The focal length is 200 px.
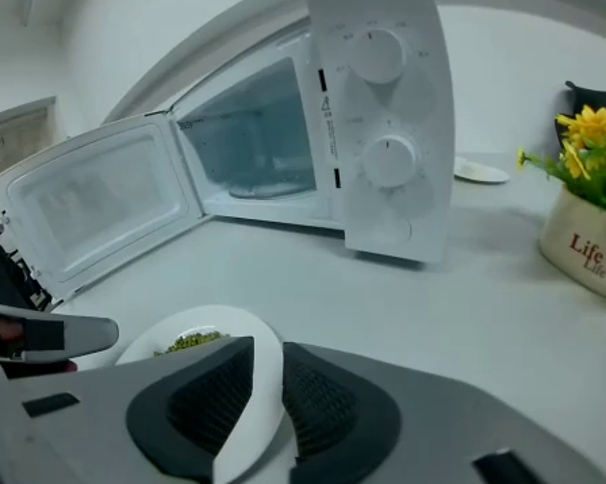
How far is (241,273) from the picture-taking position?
25.1 cm

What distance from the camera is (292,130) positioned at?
1.620ft

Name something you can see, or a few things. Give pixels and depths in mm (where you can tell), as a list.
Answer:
- flower pot (590, 241)
- food (195, 340): 154 mm
- plate (249, 418)

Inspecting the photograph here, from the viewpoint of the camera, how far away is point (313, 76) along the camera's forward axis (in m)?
0.173

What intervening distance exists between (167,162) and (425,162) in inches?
16.52

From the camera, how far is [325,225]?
0.267 metres

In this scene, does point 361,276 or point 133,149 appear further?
point 133,149

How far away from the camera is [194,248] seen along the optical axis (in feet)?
1.092

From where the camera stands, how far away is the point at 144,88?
91.7 centimetres

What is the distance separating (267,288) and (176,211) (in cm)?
28.9

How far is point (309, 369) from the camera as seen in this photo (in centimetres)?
8.1

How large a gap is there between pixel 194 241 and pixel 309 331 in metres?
0.295

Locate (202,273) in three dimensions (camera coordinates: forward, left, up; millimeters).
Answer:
(263, 140, -45)

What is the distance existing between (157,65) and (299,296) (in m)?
1.409

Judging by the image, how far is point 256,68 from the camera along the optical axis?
0.633 ft

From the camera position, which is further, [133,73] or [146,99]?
[146,99]

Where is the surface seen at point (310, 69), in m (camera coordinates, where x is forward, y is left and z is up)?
(0.170, -0.012, 0.172)

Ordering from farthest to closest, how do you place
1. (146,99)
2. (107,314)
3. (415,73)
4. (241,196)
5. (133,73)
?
(146,99), (133,73), (241,196), (107,314), (415,73)
